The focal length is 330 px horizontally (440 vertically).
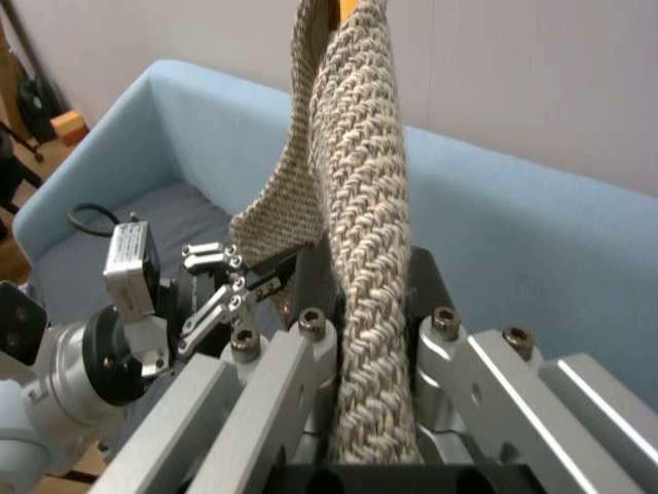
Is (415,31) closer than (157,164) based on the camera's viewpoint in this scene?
Yes

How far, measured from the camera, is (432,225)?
2.328ft

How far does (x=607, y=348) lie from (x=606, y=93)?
1.002 ft

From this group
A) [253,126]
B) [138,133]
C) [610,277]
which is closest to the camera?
[610,277]

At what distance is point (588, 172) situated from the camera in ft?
1.921

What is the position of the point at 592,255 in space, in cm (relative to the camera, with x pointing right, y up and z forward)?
(41.7, -0.9, 51.6)

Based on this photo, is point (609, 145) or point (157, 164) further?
point (157, 164)

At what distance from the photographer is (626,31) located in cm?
48.2

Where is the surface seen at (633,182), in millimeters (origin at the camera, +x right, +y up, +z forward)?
(509, 81, 546)

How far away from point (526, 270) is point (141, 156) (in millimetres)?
1537

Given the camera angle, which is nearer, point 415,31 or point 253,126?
point 415,31

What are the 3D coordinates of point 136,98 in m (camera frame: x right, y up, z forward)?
(-0.813, 0.481, 1.424)

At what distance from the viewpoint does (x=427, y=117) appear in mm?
747

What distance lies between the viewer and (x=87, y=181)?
54.98 inches

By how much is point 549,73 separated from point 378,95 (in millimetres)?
596

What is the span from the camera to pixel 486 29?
0.598 m

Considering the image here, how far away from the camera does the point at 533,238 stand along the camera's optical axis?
568 millimetres

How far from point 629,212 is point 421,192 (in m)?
0.333

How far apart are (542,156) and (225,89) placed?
36.56 inches

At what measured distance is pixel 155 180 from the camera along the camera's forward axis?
1.569 m

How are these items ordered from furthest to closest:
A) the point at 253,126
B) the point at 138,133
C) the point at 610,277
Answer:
the point at 138,133 → the point at 253,126 → the point at 610,277

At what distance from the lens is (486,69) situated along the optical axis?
62.6 centimetres

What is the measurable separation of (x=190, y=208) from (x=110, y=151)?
0.383 meters
